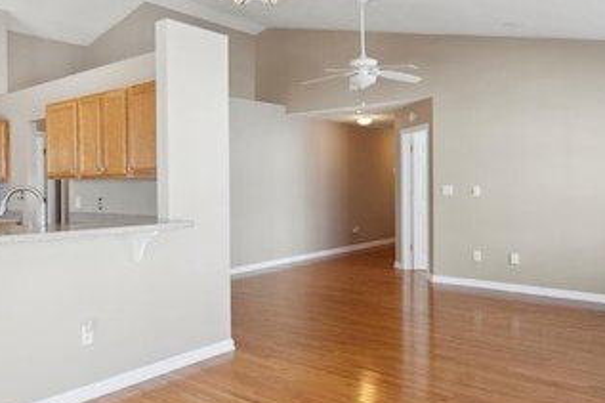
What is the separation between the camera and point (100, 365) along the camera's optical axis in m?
3.10

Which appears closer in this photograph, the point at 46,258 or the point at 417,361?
the point at 46,258

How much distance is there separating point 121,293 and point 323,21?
17.1 feet

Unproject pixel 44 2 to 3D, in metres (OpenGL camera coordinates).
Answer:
(-3.37, 2.61, -6.20)

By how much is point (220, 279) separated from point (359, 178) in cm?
665

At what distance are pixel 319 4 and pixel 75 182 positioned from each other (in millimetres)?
3464

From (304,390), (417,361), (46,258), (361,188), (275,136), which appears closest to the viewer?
(46,258)

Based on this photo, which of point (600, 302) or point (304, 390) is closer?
point (304, 390)

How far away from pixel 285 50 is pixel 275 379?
6292 millimetres

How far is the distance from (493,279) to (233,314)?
11.3 ft

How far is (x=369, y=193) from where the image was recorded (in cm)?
1067

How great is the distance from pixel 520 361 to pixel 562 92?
11.5ft

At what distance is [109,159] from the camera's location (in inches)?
161

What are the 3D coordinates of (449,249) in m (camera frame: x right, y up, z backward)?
(1.81, -0.62, -7.24)

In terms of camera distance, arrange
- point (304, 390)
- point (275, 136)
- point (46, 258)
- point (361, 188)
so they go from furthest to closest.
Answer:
point (361, 188) > point (275, 136) > point (304, 390) > point (46, 258)

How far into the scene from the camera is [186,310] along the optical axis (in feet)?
12.2

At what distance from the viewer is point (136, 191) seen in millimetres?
5002

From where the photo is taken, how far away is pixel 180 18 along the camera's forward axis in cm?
771

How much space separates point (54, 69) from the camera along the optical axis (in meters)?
7.05

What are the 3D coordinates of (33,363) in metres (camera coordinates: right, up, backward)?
(-1.54, -0.93, -2.73)

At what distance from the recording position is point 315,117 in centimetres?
902

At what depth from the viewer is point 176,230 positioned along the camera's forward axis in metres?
3.58
